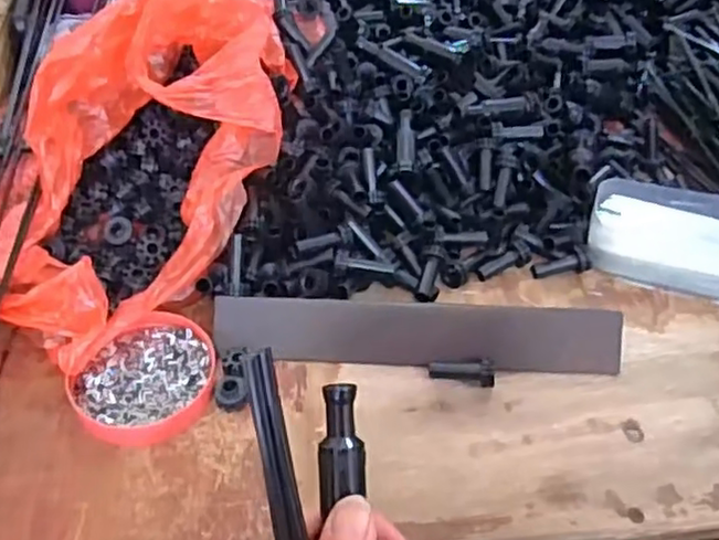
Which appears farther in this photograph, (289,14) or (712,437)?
(289,14)

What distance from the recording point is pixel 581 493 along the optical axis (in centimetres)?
38.6

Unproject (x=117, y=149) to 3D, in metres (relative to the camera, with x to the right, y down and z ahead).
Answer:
(-0.176, -0.088, 0.529)

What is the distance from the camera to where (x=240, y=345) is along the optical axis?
434 mm

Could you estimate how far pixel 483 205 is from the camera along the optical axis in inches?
20.42

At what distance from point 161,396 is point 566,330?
238mm

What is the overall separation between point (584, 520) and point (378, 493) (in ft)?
0.341

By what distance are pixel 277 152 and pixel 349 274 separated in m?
0.092

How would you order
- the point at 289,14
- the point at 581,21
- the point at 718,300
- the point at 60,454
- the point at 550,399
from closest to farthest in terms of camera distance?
the point at 60,454 < the point at 550,399 < the point at 718,300 < the point at 289,14 < the point at 581,21

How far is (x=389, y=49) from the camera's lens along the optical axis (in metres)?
0.583

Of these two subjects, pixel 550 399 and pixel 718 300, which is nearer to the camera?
pixel 550 399

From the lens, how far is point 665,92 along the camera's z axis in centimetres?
63.8

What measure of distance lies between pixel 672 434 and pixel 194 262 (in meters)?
0.285

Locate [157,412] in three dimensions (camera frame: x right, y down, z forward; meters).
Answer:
(-0.112, 0.079, 0.408)

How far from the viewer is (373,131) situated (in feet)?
1.776

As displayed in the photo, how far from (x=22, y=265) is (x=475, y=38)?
1.304ft

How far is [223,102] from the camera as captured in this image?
1.543 ft

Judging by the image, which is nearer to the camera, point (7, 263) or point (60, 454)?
point (60, 454)

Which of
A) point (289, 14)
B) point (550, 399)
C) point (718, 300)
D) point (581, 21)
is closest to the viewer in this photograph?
point (550, 399)

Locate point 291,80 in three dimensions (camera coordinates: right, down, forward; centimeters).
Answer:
(-5.0, -13.8, 52.9)

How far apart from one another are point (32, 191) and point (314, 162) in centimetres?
18.4

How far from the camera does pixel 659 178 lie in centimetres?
57.9

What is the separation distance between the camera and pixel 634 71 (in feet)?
2.179
